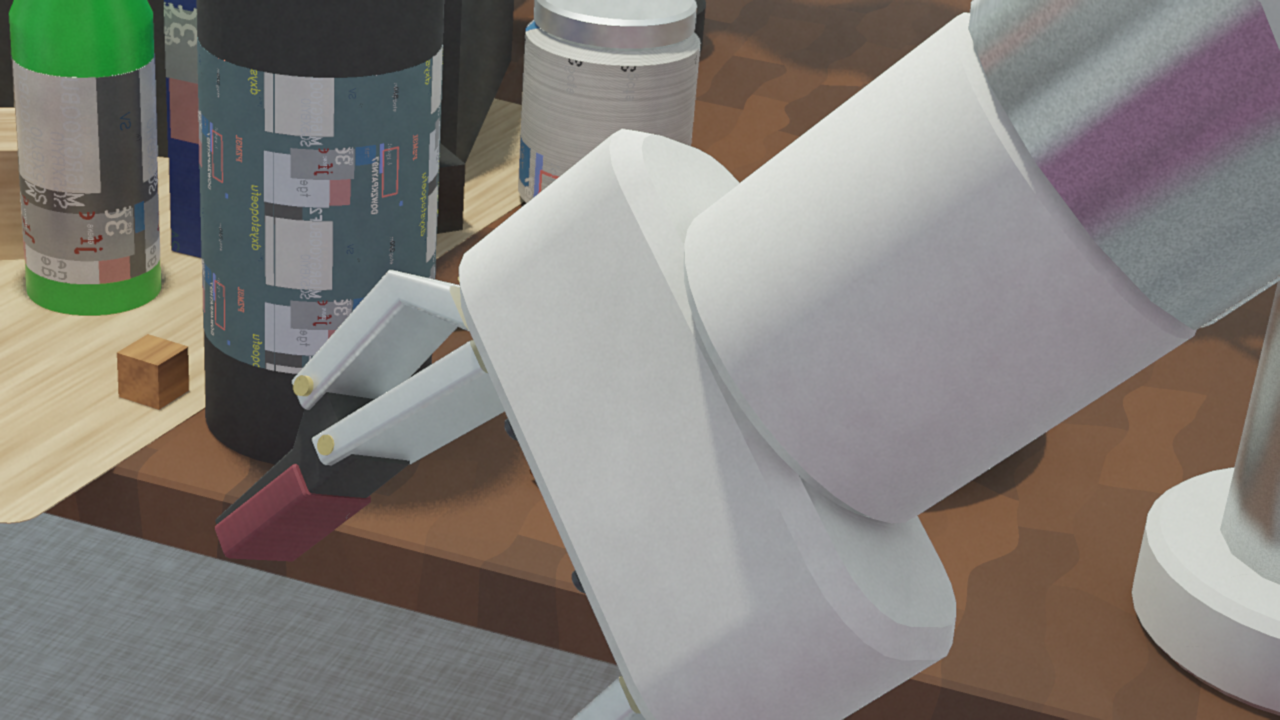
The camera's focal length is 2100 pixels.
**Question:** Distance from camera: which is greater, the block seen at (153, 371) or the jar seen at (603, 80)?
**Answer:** The jar, I'd say.

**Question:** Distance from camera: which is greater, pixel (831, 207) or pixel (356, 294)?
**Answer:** Pixel (356, 294), I'd say.

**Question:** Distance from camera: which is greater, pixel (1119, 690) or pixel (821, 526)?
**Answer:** Pixel (1119, 690), I'd say.

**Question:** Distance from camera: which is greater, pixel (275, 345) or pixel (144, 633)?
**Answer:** Pixel (144, 633), I'd say.

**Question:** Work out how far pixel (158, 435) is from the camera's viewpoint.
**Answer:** Depth: 805 mm.

